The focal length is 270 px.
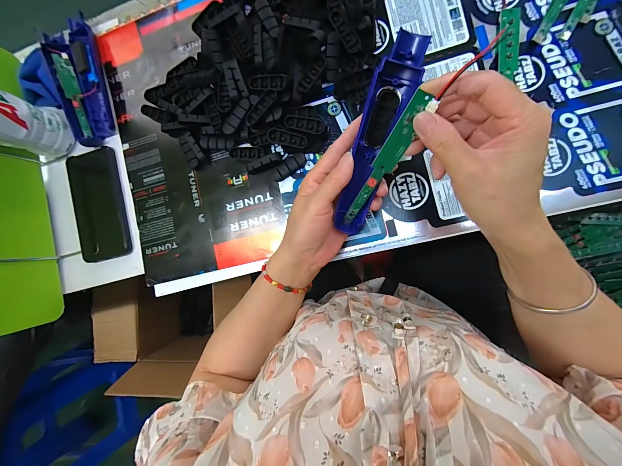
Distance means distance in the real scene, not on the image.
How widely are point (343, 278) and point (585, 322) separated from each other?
1.200 ft

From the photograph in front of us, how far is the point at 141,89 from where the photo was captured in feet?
1.275

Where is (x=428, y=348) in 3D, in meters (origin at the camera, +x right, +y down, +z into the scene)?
(0.090, 0.089, 0.209)

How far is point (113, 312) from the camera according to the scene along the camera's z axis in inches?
35.07

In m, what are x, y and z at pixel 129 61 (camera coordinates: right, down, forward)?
(-0.264, -0.250, 0.393)

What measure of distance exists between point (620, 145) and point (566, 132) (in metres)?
0.054

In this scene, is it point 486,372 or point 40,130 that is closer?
point 486,372

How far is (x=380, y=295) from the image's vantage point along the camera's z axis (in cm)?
32.4

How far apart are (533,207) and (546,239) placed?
0.090ft

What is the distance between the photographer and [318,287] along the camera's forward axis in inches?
21.10

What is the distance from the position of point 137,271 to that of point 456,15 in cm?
52.0

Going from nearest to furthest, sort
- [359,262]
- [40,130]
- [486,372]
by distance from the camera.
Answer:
[486,372], [40,130], [359,262]

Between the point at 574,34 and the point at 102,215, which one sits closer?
the point at 574,34

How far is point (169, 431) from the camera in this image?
0.808ft

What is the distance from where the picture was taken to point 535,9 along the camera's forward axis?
298 millimetres

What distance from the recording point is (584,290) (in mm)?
221

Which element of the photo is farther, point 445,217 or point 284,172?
point 284,172

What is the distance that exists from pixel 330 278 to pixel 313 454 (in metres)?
0.385

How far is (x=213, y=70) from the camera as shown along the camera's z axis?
0.331m

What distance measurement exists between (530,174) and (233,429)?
277mm

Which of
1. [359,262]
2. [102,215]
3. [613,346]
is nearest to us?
[613,346]

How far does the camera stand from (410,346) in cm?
21.4

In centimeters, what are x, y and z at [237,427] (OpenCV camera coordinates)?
(-5.5, 14.4, 19.9)
